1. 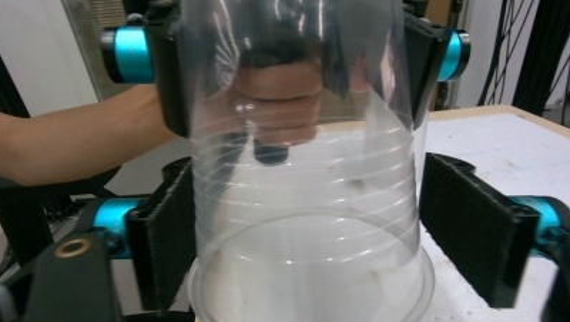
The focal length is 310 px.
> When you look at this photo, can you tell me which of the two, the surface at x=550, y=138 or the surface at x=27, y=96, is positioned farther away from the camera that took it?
The surface at x=27, y=96 is the more distant one.
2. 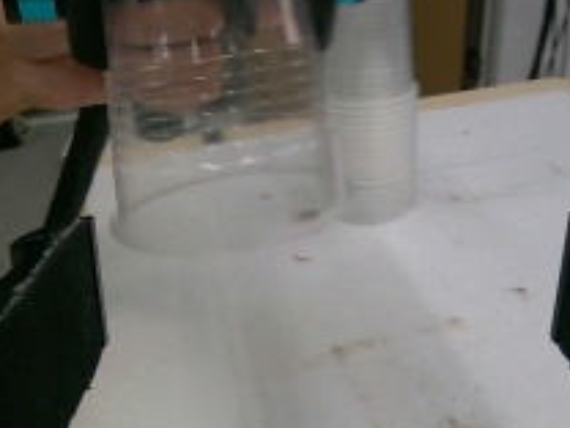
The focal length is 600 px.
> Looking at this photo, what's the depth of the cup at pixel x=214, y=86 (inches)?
That's 4.9 in.
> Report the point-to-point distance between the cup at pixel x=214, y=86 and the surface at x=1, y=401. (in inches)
My estimate is 3.1 in.
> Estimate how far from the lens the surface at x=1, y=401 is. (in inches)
Looks like 2.5 in.
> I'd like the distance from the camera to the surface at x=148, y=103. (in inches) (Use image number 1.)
The surface at x=148, y=103 sits about 11.9 in away.
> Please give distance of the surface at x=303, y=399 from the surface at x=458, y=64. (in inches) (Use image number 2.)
Looks like 77.2 in.
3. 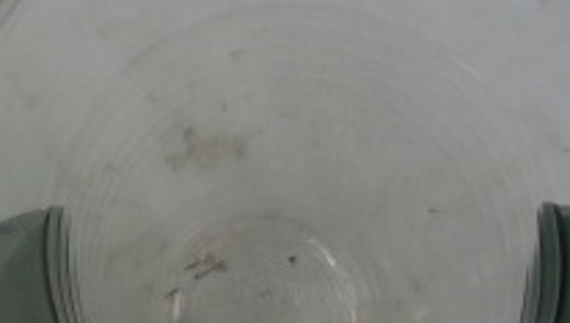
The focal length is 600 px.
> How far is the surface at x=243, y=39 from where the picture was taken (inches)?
Looks like 6.6 in.
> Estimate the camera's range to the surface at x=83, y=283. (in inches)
5.4 in from the camera.
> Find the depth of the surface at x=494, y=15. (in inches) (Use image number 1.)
Close to 65.0 in.
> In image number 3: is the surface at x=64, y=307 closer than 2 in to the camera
No
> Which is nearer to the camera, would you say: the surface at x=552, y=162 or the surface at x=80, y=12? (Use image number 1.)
It's the surface at x=552, y=162.
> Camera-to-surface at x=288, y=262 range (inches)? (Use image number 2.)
Approximately 15.5 in.
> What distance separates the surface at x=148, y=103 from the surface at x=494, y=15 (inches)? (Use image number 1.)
77.8 in
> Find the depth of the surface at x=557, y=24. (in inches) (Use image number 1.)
Close to 43.2 in.
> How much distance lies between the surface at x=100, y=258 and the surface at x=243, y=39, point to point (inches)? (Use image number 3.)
About 2.8 in, straight-line.
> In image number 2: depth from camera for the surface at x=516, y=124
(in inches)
I'd say 22.5 in.
